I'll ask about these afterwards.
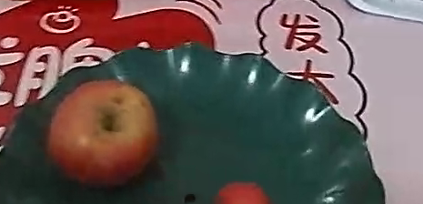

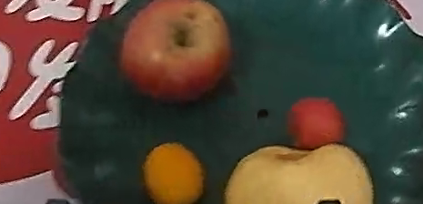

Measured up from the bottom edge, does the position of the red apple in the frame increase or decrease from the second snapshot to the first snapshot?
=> Decrease
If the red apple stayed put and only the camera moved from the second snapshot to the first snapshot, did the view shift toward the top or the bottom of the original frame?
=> The top
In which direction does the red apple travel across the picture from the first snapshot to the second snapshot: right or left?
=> Right
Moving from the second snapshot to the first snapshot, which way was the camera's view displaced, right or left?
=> Right
